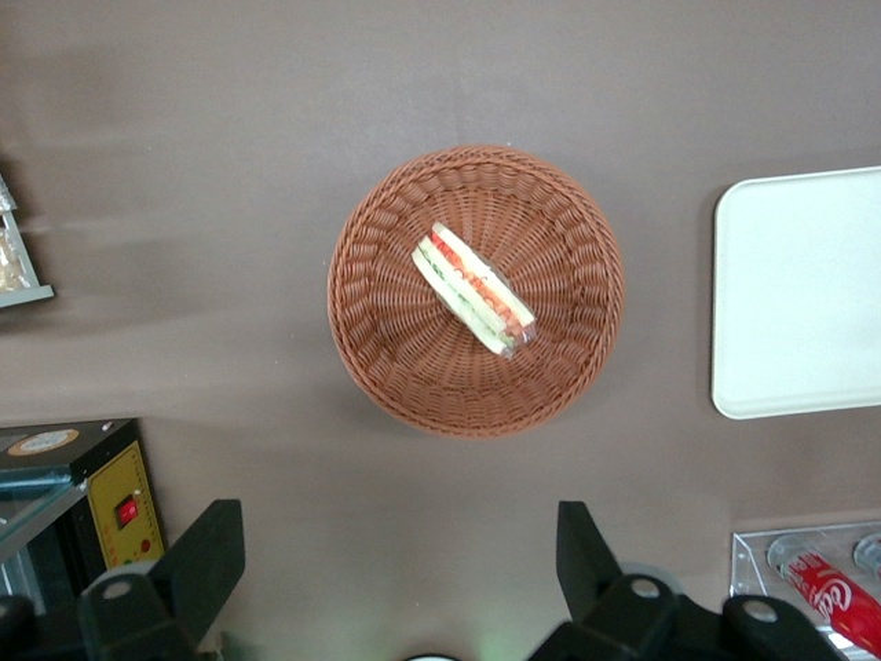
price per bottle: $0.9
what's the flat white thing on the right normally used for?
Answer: carrying or serving food
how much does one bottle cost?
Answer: one bottle costs $0.9.
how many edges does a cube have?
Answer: a cube has 12 edges.
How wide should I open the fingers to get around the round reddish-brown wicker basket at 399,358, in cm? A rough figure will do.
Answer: Roughly 29 cm.
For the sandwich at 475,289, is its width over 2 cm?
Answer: yes
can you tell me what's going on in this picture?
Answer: a wrapped sandwich sits in a round wicker basket on a grey surface, with a white tray, a coca-cola bottle and a black and yellow machine around it, and black gripper parts at the bottom.
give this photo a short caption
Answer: wrapped sandwich in a wicker basket
